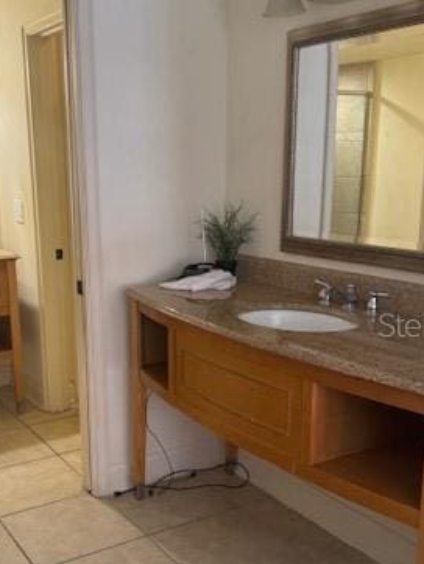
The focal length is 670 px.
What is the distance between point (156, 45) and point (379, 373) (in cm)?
163

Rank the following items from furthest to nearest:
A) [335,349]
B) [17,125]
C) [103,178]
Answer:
[17,125]
[103,178]
[335,349]

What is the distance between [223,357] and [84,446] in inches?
39.7

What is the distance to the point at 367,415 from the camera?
6.17 feet

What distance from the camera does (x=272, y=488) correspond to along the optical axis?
2.77 meters

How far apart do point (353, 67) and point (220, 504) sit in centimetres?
170

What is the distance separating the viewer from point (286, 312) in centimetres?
227

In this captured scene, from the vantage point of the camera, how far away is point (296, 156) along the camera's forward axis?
249 centimetres

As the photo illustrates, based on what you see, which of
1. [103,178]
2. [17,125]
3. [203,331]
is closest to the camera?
[203,331]

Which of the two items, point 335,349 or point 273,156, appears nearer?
point 335,349

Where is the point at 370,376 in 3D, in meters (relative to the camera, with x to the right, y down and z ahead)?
(0.36, 0.22, 1.57)

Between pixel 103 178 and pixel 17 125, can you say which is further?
pixel 17 125

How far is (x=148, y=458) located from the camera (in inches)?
111

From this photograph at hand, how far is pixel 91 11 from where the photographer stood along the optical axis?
7.94ft

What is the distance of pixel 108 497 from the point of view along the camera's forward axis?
2.72m

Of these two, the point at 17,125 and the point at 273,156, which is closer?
the point at 273,156

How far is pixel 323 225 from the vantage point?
2402 millimetres

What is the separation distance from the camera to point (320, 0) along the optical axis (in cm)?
217

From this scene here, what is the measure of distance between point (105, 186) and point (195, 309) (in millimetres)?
642

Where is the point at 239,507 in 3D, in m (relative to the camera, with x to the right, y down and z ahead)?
(0.11, 0.91, 2.68)

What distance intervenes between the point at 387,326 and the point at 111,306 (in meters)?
1.10

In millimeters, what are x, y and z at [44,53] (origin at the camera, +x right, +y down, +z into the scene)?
(-847, -1148, 3401)

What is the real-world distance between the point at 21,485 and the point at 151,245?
3.90ft
